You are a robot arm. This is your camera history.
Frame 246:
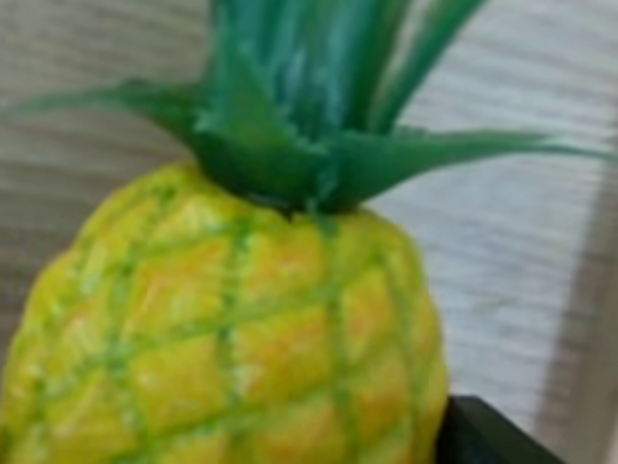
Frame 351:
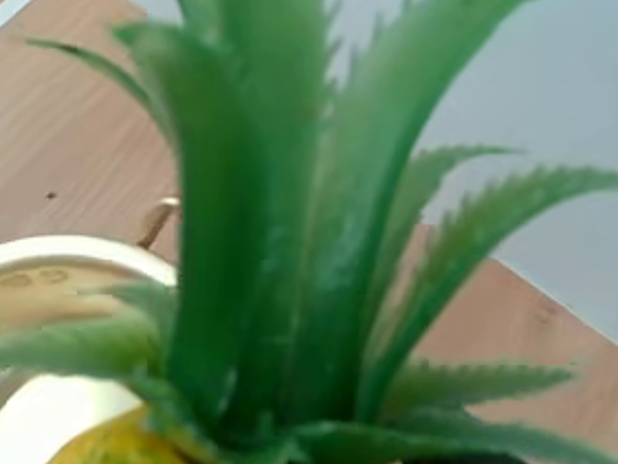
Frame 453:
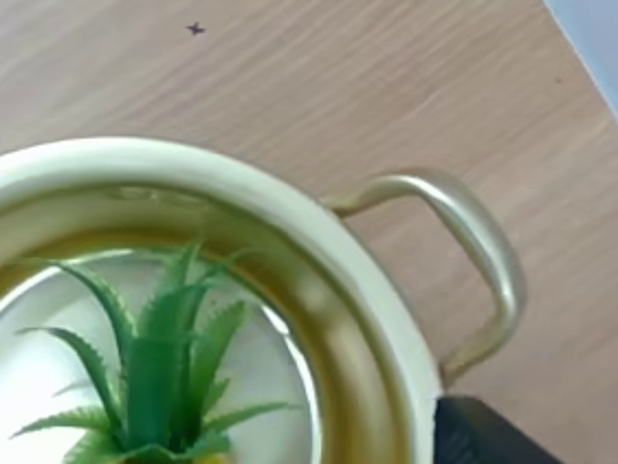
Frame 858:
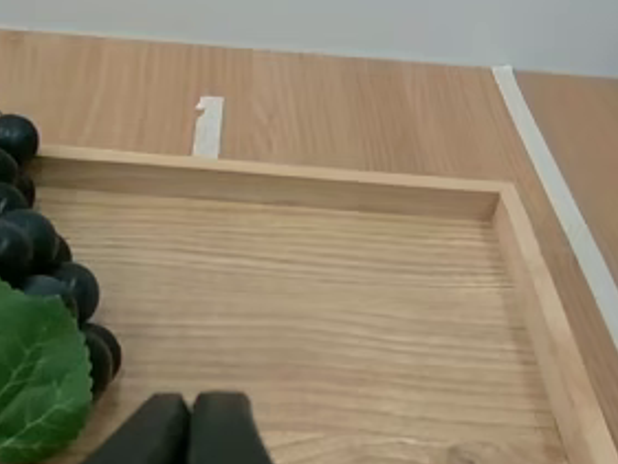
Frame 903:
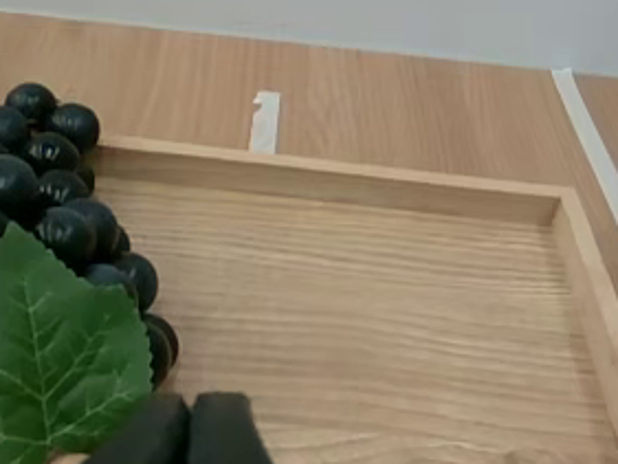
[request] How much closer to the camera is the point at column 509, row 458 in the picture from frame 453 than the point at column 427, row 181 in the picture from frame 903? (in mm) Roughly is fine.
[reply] 252mm.
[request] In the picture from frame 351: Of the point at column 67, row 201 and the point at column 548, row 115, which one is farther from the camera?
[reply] The point at column 67, row 201.
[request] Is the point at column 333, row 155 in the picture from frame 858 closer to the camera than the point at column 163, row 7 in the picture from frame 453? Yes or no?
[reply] No.
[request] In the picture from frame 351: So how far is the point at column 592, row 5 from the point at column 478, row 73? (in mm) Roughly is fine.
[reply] 70mm.
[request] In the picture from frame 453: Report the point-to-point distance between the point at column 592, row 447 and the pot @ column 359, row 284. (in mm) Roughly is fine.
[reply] 133mm.
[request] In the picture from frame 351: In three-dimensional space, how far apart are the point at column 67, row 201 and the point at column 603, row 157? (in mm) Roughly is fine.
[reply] 263mm.
